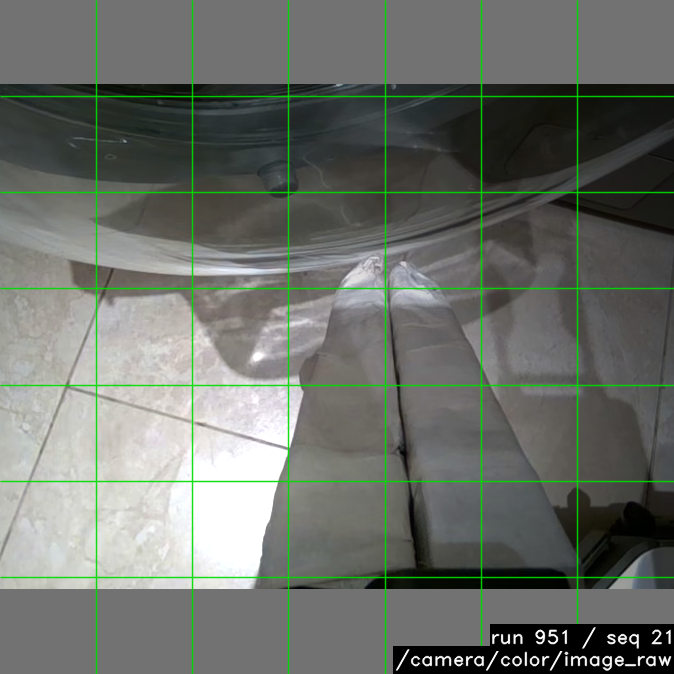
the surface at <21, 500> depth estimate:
0.643 meters.
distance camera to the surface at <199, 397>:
0.679 meters.
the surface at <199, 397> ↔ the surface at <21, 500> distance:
0.219 meters.
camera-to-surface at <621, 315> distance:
0.723 meters.
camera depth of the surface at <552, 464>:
0.674 meters.
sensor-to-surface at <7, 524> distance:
0.636 meters.
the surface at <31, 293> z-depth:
0.700 meters.
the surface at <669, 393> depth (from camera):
0.701 meters.
